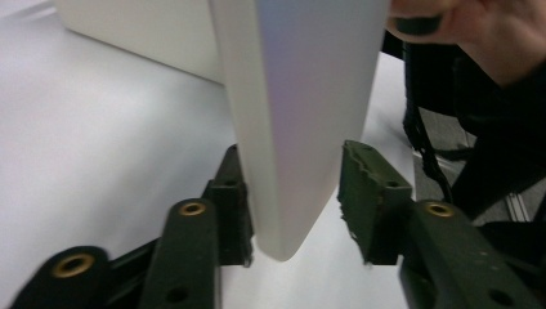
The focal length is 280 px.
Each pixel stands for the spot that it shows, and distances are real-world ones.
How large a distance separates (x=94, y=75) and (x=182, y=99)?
88 mm

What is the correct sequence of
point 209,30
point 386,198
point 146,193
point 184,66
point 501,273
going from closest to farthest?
point 501,273
point 386,198
point 146,193
point 209,30
point 184,66

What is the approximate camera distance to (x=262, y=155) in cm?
8.2

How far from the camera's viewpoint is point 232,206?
0.078 metres

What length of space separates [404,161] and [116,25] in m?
0.327

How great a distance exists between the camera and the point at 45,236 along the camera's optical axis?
172 millimetres

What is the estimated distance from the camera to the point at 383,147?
29.9 centimetres

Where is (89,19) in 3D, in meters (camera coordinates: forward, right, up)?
(0.283, -0.186, 0.137)

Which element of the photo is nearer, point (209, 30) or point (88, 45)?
point (209, 30)

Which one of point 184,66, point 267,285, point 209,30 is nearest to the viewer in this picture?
point 267,285

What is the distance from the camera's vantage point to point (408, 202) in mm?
76

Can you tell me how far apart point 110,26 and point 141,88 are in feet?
0.241

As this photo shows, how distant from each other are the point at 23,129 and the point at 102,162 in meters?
0.069

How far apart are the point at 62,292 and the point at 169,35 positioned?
0.884 feet

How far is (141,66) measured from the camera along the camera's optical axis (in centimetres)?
29.6

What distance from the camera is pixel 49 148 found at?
0.211 metres

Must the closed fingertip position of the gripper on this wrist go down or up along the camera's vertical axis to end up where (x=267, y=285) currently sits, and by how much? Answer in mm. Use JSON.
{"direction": "down", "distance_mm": 80}

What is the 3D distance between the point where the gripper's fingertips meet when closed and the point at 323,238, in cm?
12.0

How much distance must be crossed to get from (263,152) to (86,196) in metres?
0.172

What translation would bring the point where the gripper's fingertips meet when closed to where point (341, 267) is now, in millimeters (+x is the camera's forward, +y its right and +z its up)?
(90, 40, -76)

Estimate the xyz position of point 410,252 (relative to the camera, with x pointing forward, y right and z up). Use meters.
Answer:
(0.073, 0.037, -0.026)

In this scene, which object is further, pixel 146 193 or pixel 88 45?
pixel 88 45

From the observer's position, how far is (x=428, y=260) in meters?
0.061

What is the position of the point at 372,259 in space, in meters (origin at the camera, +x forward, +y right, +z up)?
(0.081, 0.029, -0.031)

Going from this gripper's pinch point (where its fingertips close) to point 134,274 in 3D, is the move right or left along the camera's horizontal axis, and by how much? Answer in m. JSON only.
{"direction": "left", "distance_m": 0.042}

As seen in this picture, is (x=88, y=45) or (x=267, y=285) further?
(x=88, y=45)

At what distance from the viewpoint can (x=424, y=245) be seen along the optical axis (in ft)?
0.209
